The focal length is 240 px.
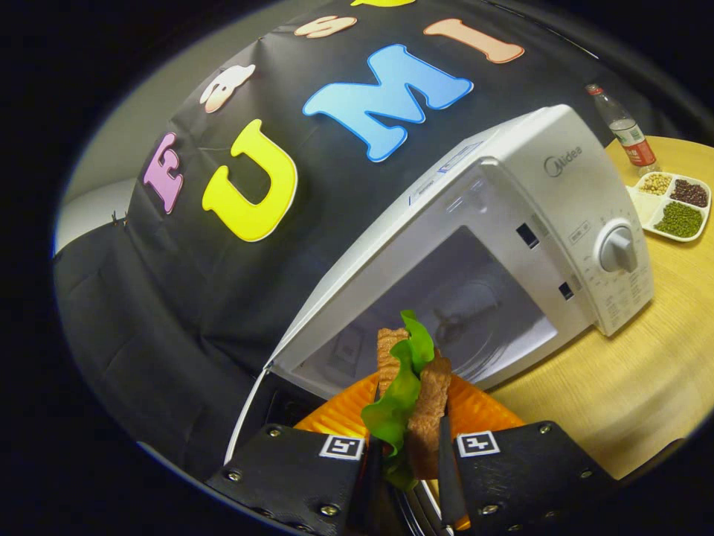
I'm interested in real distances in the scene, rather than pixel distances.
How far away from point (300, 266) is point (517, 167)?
587 millimetres

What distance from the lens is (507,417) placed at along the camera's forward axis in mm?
65

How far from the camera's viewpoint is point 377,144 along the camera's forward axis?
47.1cm

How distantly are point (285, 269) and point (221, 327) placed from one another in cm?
43.4

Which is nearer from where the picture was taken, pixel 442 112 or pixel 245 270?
pixel 442 112

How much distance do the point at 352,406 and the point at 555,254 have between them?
0.169 metres

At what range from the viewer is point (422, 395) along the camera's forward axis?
0.094 m

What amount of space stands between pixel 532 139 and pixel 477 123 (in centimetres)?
44.2

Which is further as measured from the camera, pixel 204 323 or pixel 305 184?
pixel 204 323

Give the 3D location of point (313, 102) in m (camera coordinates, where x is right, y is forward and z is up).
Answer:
(-0.139, 0.455, 0.466)

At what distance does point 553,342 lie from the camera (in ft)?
0.591

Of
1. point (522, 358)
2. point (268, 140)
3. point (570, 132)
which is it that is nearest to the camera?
point (570, 132)

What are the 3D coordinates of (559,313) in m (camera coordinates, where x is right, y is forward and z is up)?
(0.183, 0.155, -0.047)

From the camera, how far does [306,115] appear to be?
1.554 feet

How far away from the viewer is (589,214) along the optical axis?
0.093 metres

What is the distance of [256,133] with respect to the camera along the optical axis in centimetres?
51.2

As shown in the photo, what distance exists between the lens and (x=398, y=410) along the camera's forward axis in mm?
86
